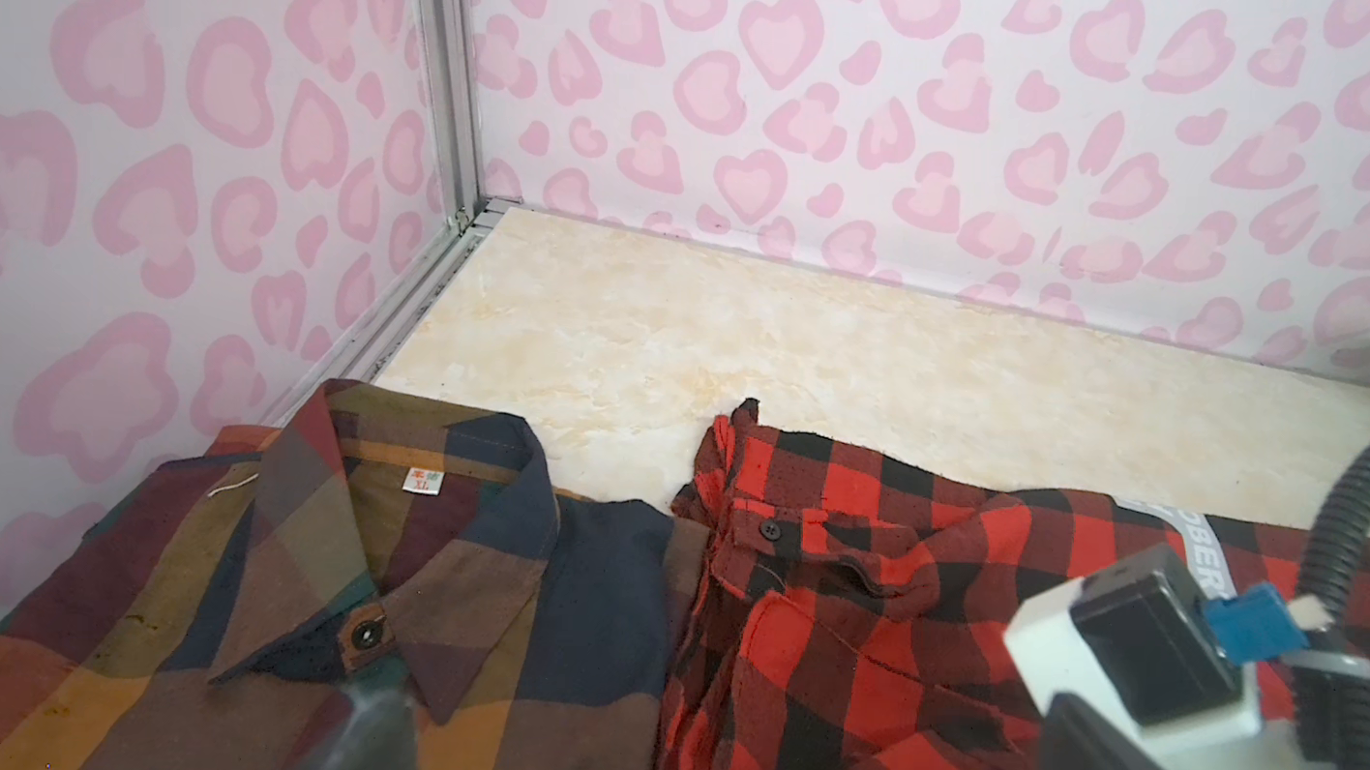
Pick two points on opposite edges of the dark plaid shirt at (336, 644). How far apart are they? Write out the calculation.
Real size ≈ 28.1 cm
Edge pixels: (13, 612), (662, 678)
Apparent size = √((662 − 13)² + (678 − 612)²) = 652 px
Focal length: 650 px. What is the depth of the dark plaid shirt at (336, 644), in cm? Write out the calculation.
Distance from the camera = focal length × real size ÷ apparent size = 650 × 28.1 ÷ 652 = 28.0 cm
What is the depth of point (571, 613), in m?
0.33
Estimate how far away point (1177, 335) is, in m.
0.68
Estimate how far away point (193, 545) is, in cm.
32.1
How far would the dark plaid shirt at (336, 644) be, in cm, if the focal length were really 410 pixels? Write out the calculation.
Distance from the camera = focal length × real size ÷ apparent size = 410 × 28.1 ÷ 652 = 17.7 cm
